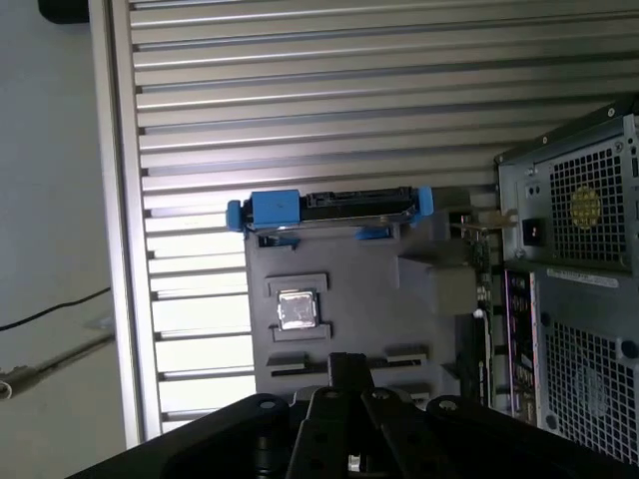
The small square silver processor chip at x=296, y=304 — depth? 0.360 metres
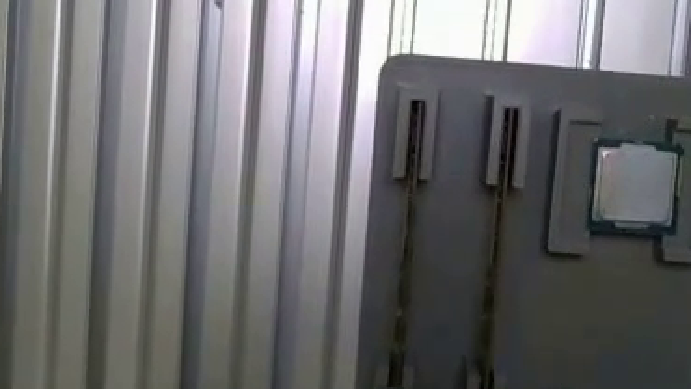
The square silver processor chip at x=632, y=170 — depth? 0.292 metres
